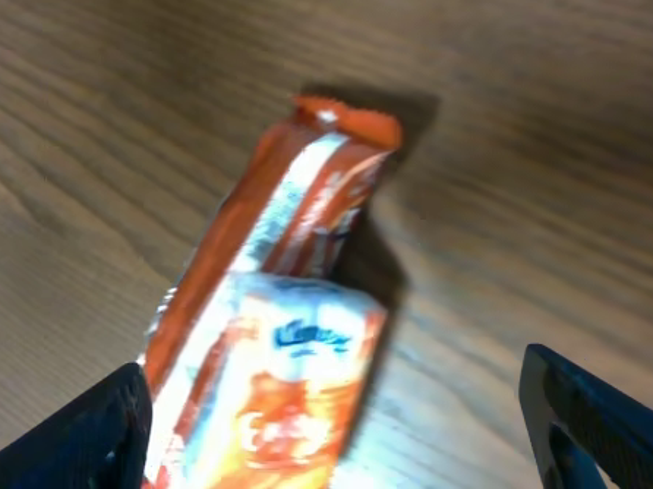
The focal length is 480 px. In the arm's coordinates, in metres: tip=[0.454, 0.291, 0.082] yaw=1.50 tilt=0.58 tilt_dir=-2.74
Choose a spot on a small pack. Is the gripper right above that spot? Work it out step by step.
Small pack: pixel (299, 388)
Where the gripper would land: (377, 346)
Offset right in the picture ≈ -0.021 m
Offset up in the picture ≈ -0.012 m
Picture right, in the arm's axes = (cos(yaw), sin(yaw)) = (cos(1.50), sin(1.50)) = (0.071, 0.997)
Picture up, in the arm's axes = (-sin(yaw), cos(yaw)) = (-0.997, 0.071)
Move = offset right × picture right + offset up × picture up = -0.021 × (0.071, 0.997) + (-0.012) × (-0.997, 0.071) = (0.010, -0.022) m
New position = tip + move = (0.454, 0.291) + (0.010, -0.022) = (0.464, 0.269) m
Length of the move = √(0.010² + (-0.022)²) = 0.024 m
Lined up (within 0.02 m)? 0.024 ≥ 0.02, so no
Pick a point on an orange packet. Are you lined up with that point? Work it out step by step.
Orange packet: pixel (299, 211)
Where the gripper would land: (377, 346)
Offset right in the picture ≈ -0.027 m
Offset up in the picture ≈ 0.044 m
Picture right, in the arm's axes = (cos(yaw), sin(yaw)) = (cos(1.50), sin(1.50)) = (0.071, 0.997)
Picture up, in the arm's axes = (-sin(yaw), cos(yaw)) = (-0.997, 0.071)
Move = offset right × picture right + offset up × picture up = -0.027 × (0.071, 0.997) + 0.044 × (-0.997, 0.071) = (-0.046, -0.024) m
New position = tip + move = (0.454, 0.291) + (-0.046, -0.024) = (0.408, 0.267) m
Length of the move = √((-0.046)² + (-0.024)²) = 0.052 m
Lined up (within 0.02 m)? 0.052 ≥ 0.02, so no
